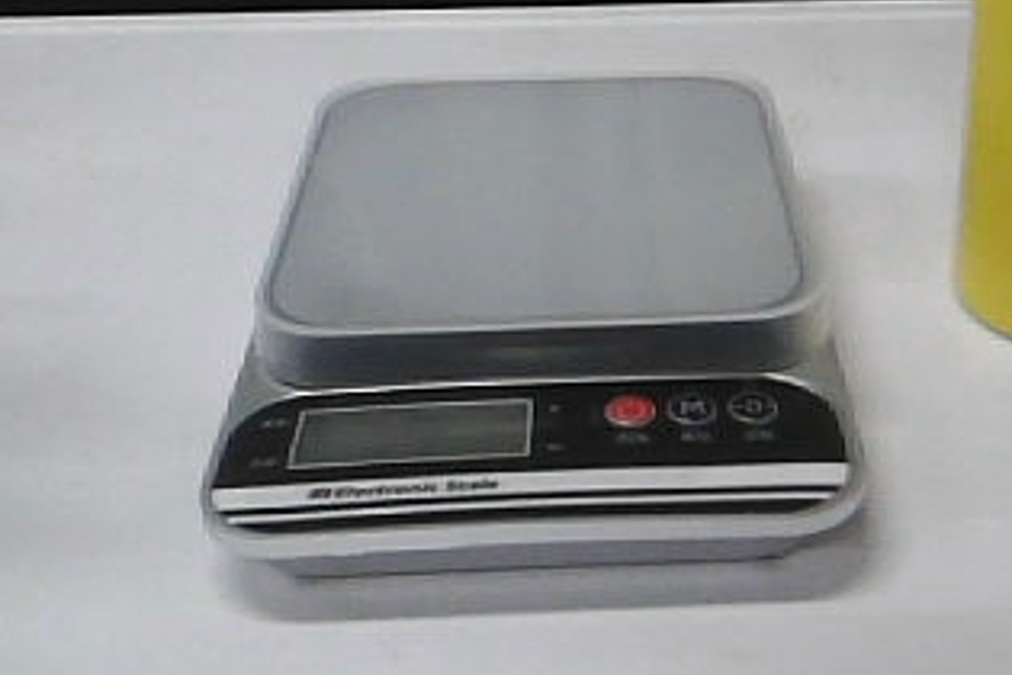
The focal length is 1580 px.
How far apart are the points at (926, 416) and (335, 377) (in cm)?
14.7
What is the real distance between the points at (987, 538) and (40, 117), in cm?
37.9
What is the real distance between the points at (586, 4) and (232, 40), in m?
0.14
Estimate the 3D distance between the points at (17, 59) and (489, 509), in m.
0.38
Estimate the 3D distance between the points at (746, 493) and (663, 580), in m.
0.03
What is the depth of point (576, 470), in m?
0.35
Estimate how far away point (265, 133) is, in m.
0.55
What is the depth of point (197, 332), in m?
0.44
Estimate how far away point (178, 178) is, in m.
0.52
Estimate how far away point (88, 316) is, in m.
0.45
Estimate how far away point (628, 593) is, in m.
0.34
